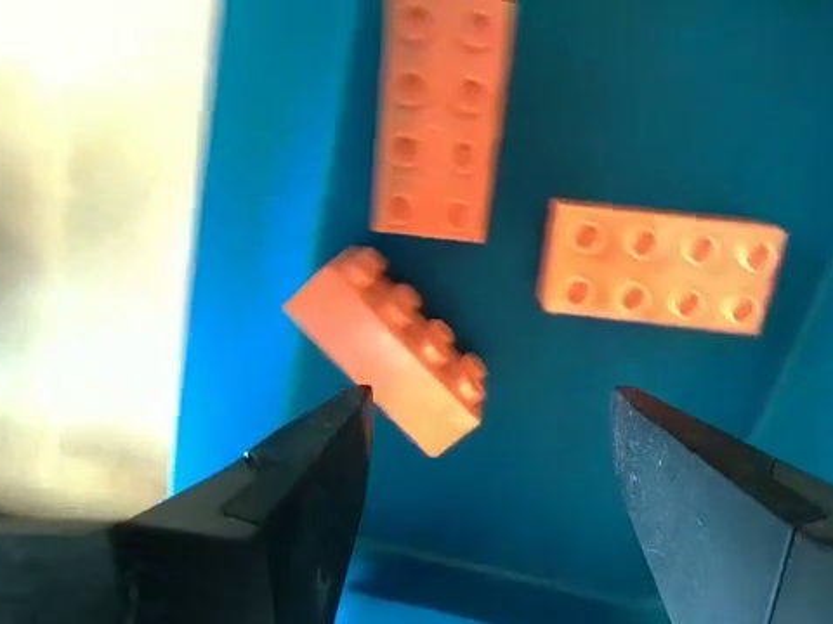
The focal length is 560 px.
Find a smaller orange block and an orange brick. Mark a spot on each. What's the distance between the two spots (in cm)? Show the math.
Smaller orange block: at (354, 311), depth ~ 16.0 cm
Orange brick: at (656, 267), depth ~ 15.9 cm
Offset across the image ~ 8.6 cm
Depth offset = 16.0 - 15.9 = 0.1 cm
Total distance = sqrt(offset across the image**2 + depth offset**2) = sqrt(8.6**2 + 0.1**2) = 8.6 cm
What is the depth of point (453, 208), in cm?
16.0
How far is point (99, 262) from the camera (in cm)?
19.3
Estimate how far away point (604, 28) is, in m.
0.162
